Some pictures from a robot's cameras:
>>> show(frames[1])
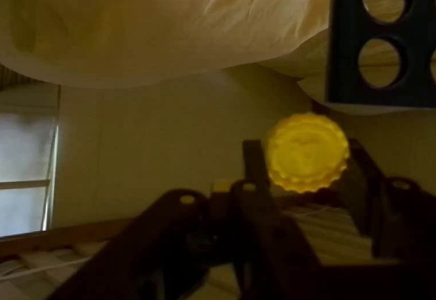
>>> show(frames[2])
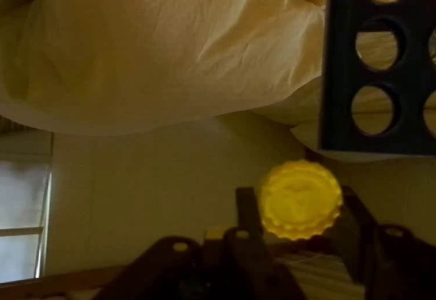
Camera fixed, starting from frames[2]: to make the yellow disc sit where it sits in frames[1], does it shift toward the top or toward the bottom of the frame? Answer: Toward the top
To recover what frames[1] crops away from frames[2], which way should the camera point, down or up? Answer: Up
